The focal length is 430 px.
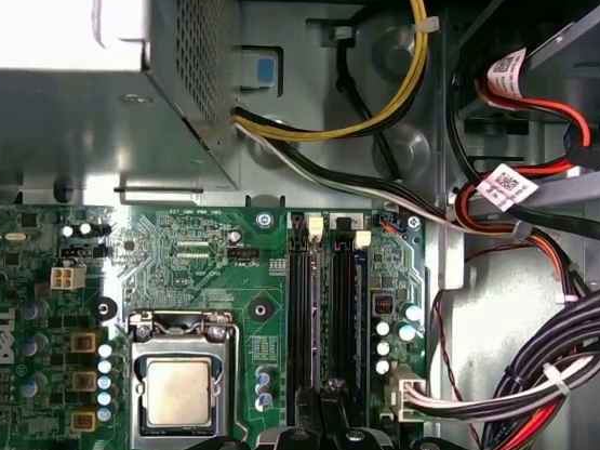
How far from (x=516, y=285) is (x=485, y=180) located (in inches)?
4.30

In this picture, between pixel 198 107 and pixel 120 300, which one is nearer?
pixel 198 107

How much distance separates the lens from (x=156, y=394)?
195 millimetres

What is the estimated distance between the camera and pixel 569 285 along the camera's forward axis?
0.173m

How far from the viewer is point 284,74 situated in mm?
223

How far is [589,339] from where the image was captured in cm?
15.7

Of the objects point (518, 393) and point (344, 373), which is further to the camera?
point (344, 373)

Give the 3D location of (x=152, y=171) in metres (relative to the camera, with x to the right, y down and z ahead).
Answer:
(-0.056, -0.020, 0.163)

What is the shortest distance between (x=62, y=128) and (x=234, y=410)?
0.152 meters

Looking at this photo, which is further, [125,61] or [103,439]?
[103,439]

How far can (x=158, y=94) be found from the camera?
7.7cm

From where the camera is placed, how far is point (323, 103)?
0.732 ft

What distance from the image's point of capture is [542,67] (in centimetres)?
15.4

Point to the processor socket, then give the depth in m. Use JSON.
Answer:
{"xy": [177, 388], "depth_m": 0.196}

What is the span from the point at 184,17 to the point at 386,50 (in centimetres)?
15.7

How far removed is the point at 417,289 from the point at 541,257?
0.076 metres

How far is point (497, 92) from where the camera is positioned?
6.43 inches

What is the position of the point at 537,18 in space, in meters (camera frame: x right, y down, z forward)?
(0.084, -0.073, 0.154)
